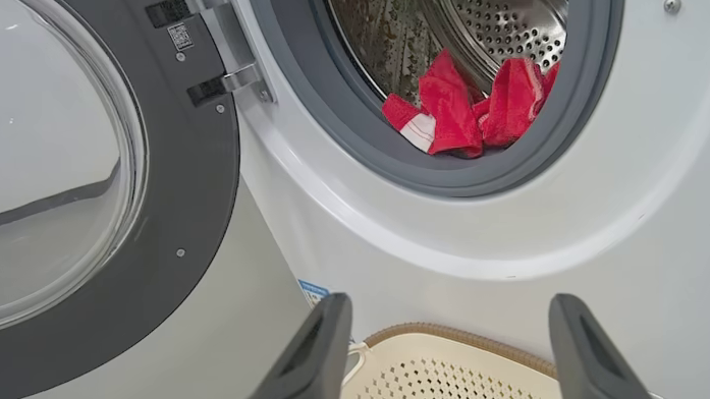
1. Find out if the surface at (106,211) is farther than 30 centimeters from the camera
yes
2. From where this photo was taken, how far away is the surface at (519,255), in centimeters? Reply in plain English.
I'd estimate 41.3 centimeters.
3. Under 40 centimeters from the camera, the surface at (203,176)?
no
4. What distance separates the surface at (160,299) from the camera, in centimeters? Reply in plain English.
51.5 centimeters.
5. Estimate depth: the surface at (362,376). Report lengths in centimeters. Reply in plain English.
Depth: 52.8 centimeters.
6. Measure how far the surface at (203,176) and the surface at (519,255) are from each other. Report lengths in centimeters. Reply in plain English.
Straight line: 30.9 centimeters.
